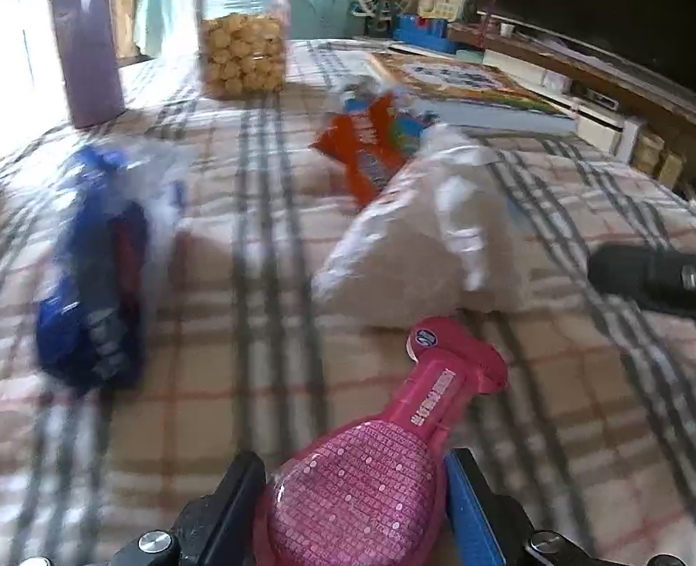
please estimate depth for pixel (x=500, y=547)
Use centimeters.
About 6.8 centimeters.

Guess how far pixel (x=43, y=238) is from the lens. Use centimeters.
Estimated at 19.9 centimeters.

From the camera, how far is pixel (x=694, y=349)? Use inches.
Maybe 6.6 inches.

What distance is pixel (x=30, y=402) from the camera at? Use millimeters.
Maybe 131 millimeters.

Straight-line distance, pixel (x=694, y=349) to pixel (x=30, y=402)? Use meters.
They're about 0.298 meters apart.

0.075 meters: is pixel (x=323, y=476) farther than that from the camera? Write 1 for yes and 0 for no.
1

